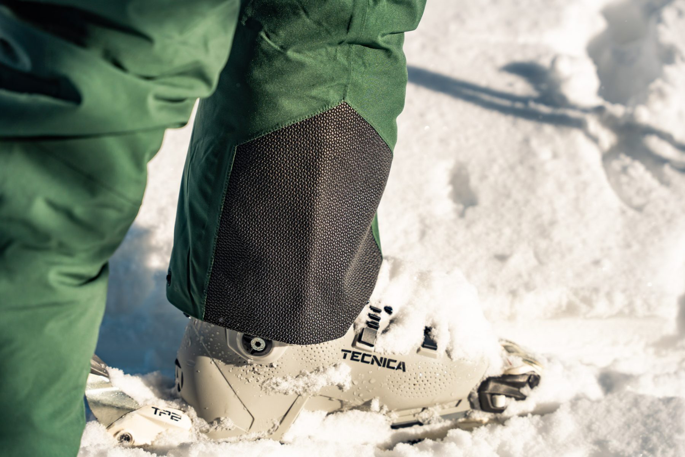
**Question:** Distance between the ski boot seen at <321, 382> and the dimpled abrasion panel seen at <301, 230> please
**Answer:** approximately 17.2 cm

**Question:** Roughly how long would you say the ski boot seen at <321, 382> is?
**Answer:** approximately 33.6 cm

**Question:** Quick question, how long is the dimpled abrasion panel seen at <301, 230>?
**Answer:** approximately 19.9 cm

**Question:** Not the length, the width: how wide is the dimpled abrasion panel seen at <301, 230>?
**Answer:** approximately 13.4 cm

**Question:** Find the true width of the ski boot seen at <321, 382>.
**Answer:** approximately 10.3 cm

**Question:** Nearer to camera: the ski boot seen at <321, 382>, or the dimpled abrasion panel seen at <301, 230>?
**Answer:** the dimpled abrasion panel

